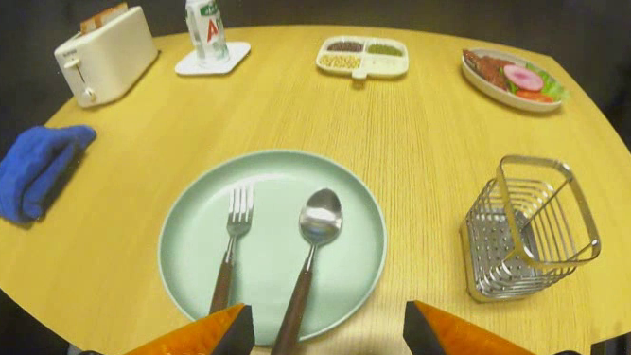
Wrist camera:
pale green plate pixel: (205, 249)
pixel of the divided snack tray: (361, 57)
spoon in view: yes
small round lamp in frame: no
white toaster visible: yes
